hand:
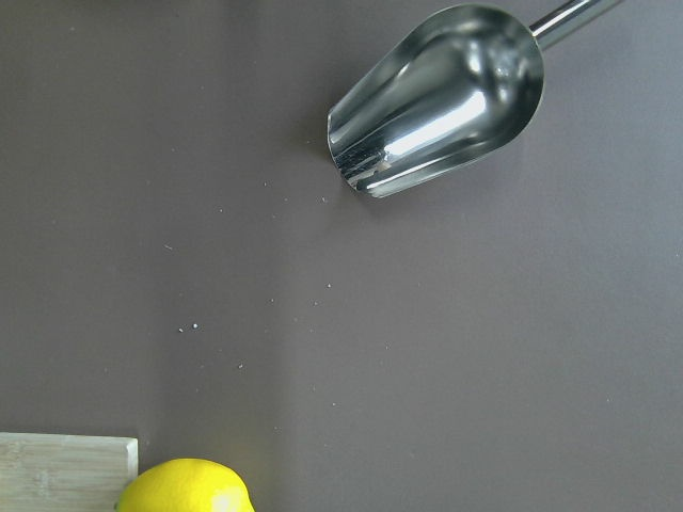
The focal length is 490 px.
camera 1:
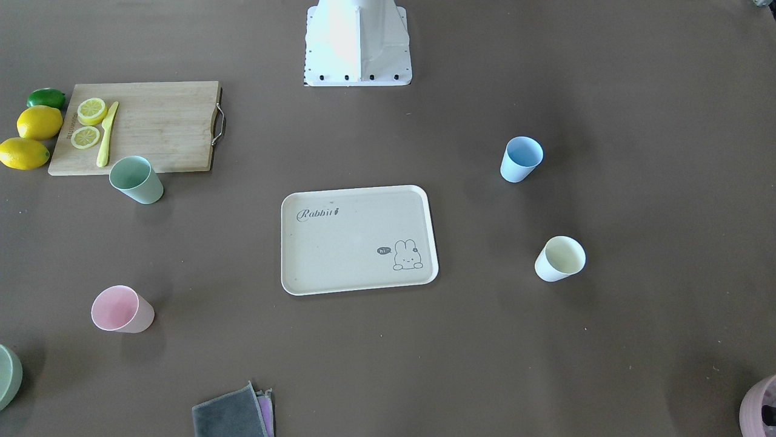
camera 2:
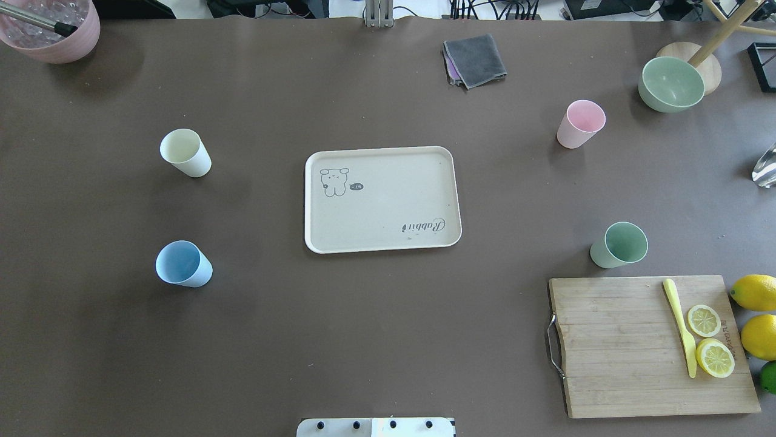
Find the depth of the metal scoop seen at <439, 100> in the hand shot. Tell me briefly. That's 13.1 inches.
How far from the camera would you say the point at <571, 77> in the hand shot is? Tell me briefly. Looks like 14.0 inches.
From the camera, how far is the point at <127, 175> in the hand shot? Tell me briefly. Around 14.3 inches.
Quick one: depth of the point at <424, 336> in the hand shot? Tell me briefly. 14.2 inches, roughly.
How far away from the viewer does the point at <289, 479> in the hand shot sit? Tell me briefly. It's roughly 14.4 inches from the lens.
